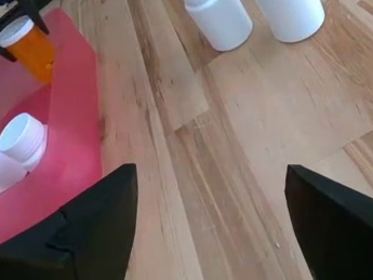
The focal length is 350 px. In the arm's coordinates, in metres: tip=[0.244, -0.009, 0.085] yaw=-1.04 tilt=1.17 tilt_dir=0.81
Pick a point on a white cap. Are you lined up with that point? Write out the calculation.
White cap: at (15, 30)
Spot straight below the gripper: (318, 268)
Offset right in the image ≈ -0.221 m
Offset up in the image ≈ 0.249 m
Image right, in the arm's axes = (cos(yaw), sin(yaw)) = (cos(-1.04), sin(-1.04)) = (0.506, -0.862)
Image up, in the arm's axes = (-sin(yaw), cos(yaw)) = (0.862, 0.506)
Move = offset right · image right + offset up · image up = -0.221 · (0.506, -0.862) + 0.249 · (0.862, 0.506) = (0.103, 0.316) m
Target = tip + move = (0.244, -0.009) + (0.103, 0.316) = (0.347, 0.307) m
Distance to move = √(0.103² + 0.316²) = 0.332 m
Lined up (within 0.02 m)? 0.332 ≥ 0.02, so no
